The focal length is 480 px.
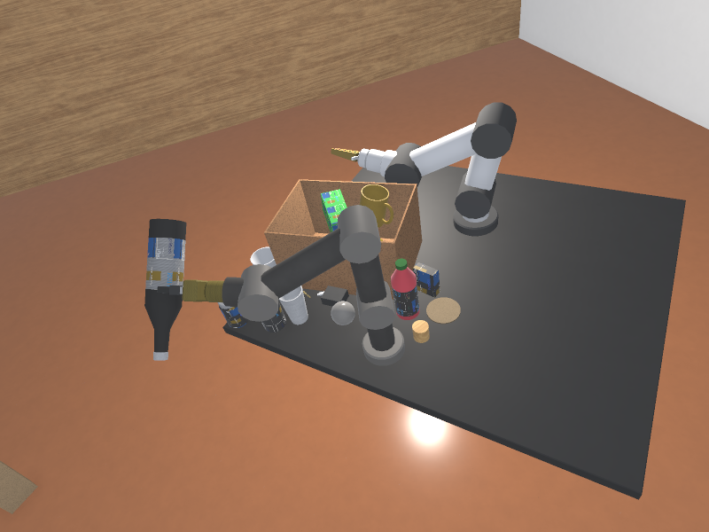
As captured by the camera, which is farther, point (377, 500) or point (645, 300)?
point (377, 500)

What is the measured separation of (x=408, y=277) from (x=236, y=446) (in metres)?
1.260

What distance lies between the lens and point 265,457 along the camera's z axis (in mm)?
1962

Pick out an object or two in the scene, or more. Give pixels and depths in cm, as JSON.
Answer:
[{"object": "cylinder", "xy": [420, 331], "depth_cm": 122.5}, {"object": "cup", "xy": [295, 306], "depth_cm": 130.4}, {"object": "bottle", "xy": [405, 291], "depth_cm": 123.3}, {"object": "box", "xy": [334, 295], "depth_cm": 138.6}]

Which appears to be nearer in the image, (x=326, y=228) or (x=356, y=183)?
(x=356, y=183)

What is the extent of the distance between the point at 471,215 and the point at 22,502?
215.1 centimetres

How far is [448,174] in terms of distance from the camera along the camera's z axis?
177.7cm

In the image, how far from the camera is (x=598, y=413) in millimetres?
1037

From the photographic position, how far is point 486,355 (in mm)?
1188

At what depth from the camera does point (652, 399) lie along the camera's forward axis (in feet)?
3.409

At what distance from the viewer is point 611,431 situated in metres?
1.005

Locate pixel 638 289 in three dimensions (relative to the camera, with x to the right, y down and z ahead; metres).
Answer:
(0.746, 0.062, 1.255)

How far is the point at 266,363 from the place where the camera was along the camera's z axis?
91.04 inches

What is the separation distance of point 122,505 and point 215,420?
46.5cm

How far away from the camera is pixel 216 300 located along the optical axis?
1.013 m

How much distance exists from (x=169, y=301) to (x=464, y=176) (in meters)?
0.951

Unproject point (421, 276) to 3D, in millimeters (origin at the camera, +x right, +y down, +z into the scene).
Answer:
(186, 28, 1328)

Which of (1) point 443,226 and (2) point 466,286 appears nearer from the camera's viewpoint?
(2) point 466,286
